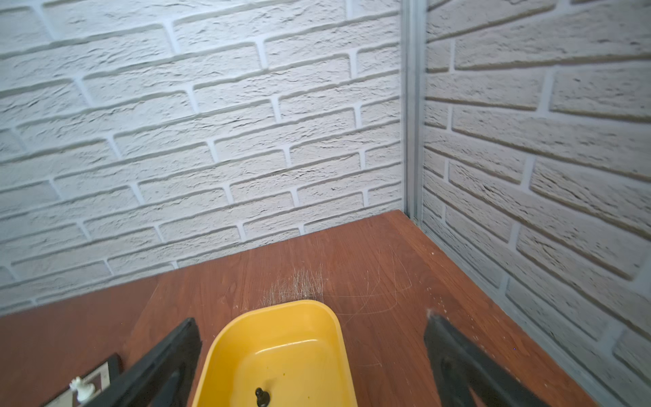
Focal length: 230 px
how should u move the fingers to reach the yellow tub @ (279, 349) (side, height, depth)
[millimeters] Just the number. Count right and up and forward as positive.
[-45, -248, 144]

